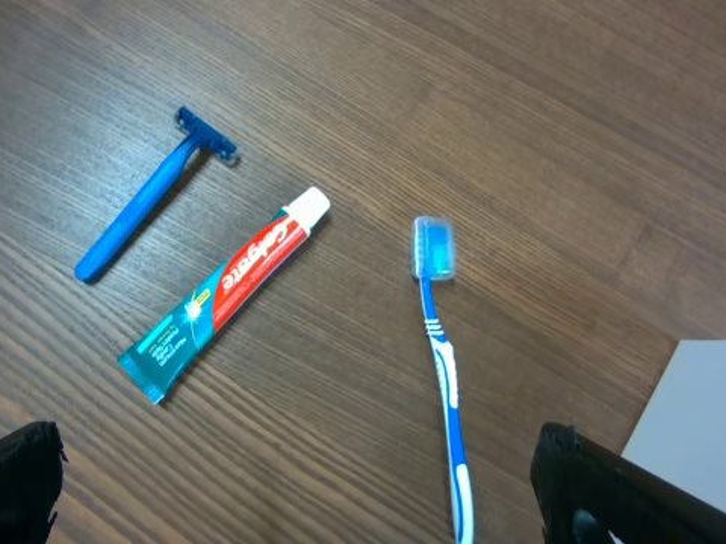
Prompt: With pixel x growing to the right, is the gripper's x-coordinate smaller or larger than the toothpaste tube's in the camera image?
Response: Larger.

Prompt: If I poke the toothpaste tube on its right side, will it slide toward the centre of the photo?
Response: No.

